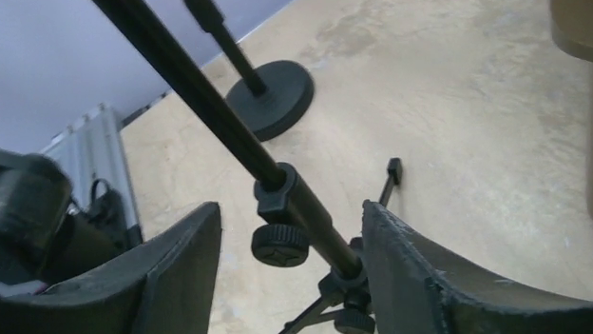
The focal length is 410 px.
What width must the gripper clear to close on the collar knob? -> 2.2 centimetres
